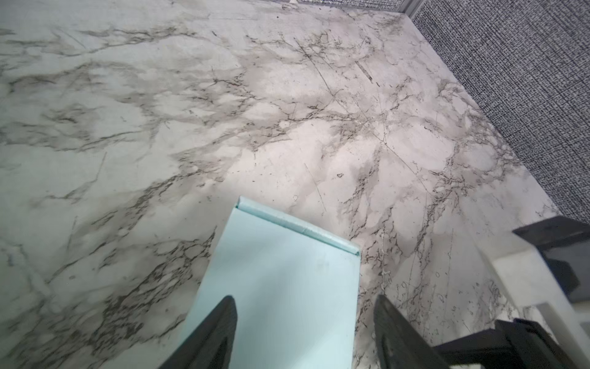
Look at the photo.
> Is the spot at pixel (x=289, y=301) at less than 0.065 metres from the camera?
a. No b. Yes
a
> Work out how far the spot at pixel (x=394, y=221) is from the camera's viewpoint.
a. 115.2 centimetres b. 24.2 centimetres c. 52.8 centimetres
b
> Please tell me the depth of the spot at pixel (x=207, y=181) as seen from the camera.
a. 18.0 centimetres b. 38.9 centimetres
a
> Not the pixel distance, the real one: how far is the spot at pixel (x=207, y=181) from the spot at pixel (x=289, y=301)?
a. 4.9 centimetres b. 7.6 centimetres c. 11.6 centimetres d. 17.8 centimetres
c
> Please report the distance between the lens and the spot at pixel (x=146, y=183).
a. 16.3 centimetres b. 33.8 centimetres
a
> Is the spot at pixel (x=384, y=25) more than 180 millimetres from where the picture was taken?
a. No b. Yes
b
